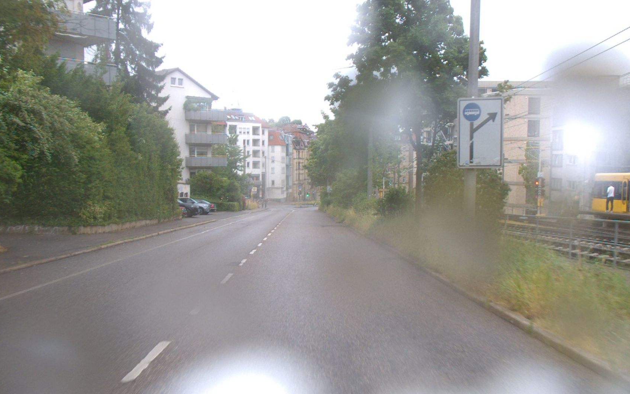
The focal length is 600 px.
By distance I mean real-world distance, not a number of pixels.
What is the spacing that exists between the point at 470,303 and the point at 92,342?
560cm

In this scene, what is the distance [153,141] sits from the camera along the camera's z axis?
33175 millimetres

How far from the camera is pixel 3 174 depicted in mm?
16940

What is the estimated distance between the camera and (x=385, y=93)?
1797cm

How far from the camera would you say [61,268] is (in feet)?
44.1

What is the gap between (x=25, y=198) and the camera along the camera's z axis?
21.9 metres

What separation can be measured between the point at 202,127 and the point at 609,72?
158 ft

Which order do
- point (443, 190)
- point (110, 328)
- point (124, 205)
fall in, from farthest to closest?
point (124, 205)
point (443, 190)
point (110, 328)

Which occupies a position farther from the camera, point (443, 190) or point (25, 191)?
point (25, 191)

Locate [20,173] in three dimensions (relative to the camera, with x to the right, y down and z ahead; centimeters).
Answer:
(-872, -66, 1788)

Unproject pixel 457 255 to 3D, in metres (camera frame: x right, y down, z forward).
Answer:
(2.91, 1.14, 12.27)

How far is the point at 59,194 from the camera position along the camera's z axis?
22857 mm

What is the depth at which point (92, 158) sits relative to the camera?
80.0ft

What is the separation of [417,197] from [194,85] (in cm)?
6220

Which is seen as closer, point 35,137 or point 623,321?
point 623,321

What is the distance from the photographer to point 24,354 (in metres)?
5.92

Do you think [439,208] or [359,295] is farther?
[439,208]

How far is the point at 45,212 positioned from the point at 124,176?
550 centimetres

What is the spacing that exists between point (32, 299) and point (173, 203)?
96.5ft

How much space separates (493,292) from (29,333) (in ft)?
20.3

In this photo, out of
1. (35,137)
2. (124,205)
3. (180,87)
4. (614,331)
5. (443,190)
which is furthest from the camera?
(180,87)

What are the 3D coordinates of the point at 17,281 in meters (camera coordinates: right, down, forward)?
(-5.70, 1.54, 11.53)

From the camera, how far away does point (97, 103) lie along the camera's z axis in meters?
26.3
